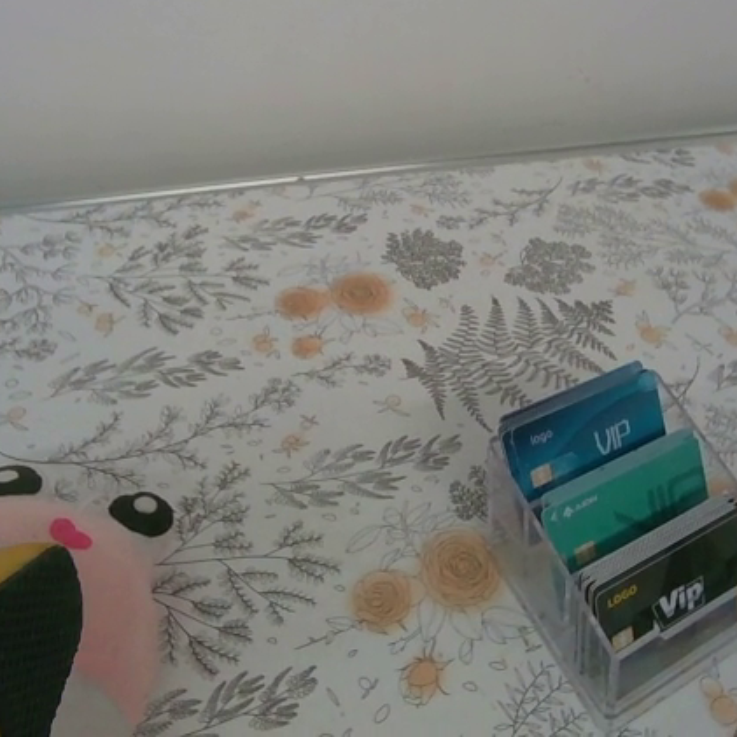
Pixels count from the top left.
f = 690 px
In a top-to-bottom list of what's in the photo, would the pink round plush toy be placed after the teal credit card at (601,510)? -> Yes.
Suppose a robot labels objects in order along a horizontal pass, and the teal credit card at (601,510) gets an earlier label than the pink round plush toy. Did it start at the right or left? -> Right.
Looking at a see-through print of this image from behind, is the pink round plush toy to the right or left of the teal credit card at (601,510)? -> Right.
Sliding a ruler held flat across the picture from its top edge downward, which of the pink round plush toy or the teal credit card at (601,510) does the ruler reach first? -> The teal credit card.
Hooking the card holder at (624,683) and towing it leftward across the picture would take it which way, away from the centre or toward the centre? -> Toward the centre.
